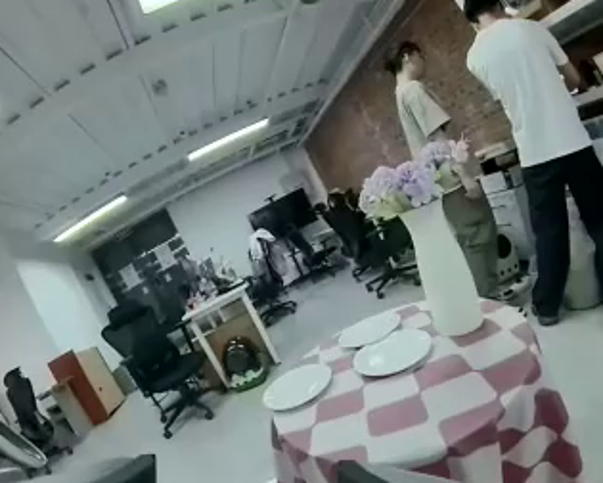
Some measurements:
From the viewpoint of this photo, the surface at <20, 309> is 242.3 centimeters away.
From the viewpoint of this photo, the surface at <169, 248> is 452.1 centimeters away.
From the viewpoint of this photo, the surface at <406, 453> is 27.7 centimeters away.
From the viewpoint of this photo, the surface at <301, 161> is 560.2 centimeters away.
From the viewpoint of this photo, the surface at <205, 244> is 480.7 centimeters away.
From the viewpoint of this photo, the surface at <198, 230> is 478.8 centimeters away.
